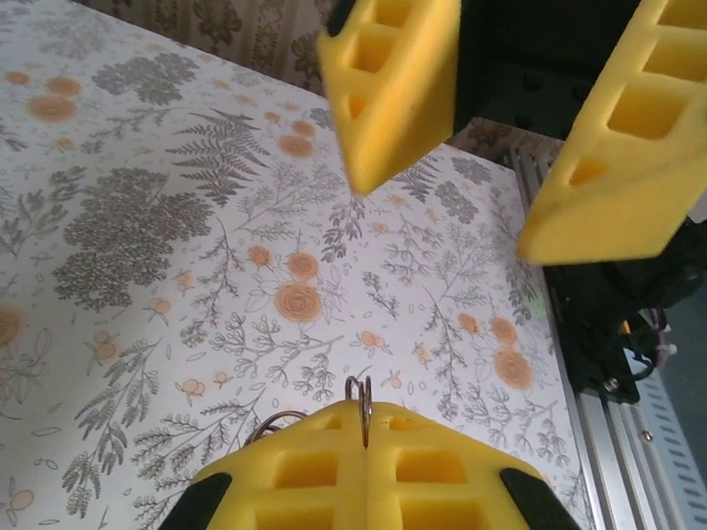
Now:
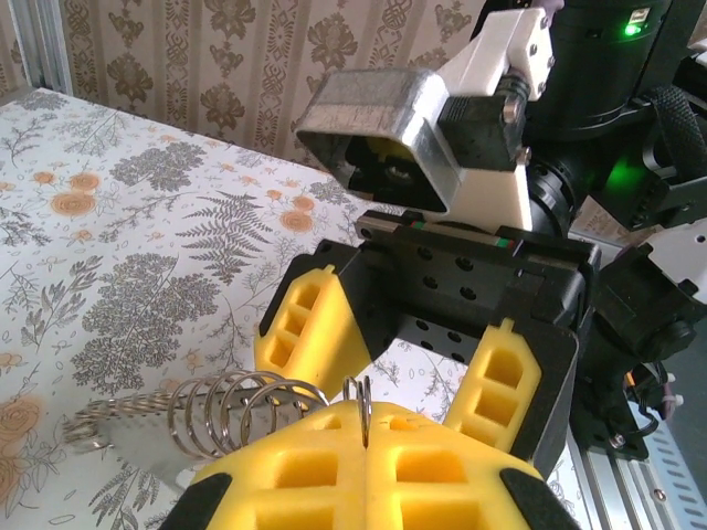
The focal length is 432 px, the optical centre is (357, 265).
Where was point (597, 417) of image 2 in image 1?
[593, 361]
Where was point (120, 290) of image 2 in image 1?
[105, 205]
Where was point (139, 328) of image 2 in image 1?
[126, 245]
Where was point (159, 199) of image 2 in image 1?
[147, 112]
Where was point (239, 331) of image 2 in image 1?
[233, 255]
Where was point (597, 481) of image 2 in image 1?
[588, 422]
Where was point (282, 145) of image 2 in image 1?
[281, 66]
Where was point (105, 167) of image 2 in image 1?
[87, 72]
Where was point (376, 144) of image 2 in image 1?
moved
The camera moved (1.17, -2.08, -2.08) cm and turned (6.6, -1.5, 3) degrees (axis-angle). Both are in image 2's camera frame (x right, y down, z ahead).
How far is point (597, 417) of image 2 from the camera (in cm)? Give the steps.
Match in image 1: (593, 361)
Lens distortion: small
Corrected for the turn = (593, 361) rotated by (-6.6, 1.5, -3) degrees = (622, 403)
Shift in x = 622 - 597 = 25 px
Pixels from centre = 622 - 357 = 265 px
Depth = (focal length · move right - pixels from centre · move ahead) / shift = (432 · 1.17 - 265 · (-2.08)) / 25 = (505.44 - (-551.2)) / 25 = 1056.64 / 25 = 42.3 cm
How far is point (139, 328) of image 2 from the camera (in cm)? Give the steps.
Match in image 1: (126, 245)
Lens distortion: small
Corrected for the turn = (126, 245) rotated by (-6.6, 1.5, -3) degrees = (140, 306)
Shift in y = 306 - 328 = -22 px
Pixels from centre = 306 - 265 = 41 px
Depth = (focal length · move down - pixels from centre · move ahead) / shift = (432 · (-2.08) - 41 · (-2.08)) / (-22) = (-898.56 - (-85.28)) / (-22) = -813.28 / (-22) = 37.0 cm
